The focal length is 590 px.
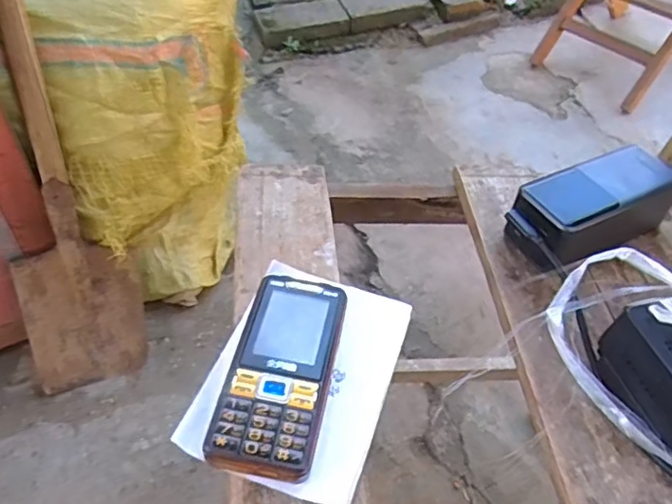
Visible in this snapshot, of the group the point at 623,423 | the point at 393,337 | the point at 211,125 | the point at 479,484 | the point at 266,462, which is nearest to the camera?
the point at 266,462

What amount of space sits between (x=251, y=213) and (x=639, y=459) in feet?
1.00

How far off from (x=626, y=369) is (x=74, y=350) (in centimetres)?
73.2

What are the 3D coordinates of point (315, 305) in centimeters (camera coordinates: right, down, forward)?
(-1.3, 3.4, 37.6)

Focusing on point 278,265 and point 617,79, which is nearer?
point 278,265

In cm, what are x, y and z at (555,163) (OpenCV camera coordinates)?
(43.7, -17.6, 117.6)

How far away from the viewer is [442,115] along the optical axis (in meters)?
1.30

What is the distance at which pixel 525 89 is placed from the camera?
133.1 cm

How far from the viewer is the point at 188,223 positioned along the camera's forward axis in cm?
93.3

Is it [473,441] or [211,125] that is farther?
[211,125]

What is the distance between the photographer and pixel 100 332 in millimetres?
842

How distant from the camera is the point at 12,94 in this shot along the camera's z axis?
66.7cm

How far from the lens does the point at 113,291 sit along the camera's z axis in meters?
0.84

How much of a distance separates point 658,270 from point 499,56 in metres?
1.19

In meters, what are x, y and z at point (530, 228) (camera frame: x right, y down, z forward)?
(0.137, -0.016, 0.418)

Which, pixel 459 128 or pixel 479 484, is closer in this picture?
pixel 479 484

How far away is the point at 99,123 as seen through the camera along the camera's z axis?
0.72m

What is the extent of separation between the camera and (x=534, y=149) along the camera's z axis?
119.7 centimetres

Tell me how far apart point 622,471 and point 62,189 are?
2.188 feet

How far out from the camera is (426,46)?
1471 mm

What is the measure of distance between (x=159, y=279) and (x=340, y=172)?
0.43 metres

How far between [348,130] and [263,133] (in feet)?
0.59

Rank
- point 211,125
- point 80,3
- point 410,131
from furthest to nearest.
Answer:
1. point 410,131
2. point 211,125
3. point 80,3
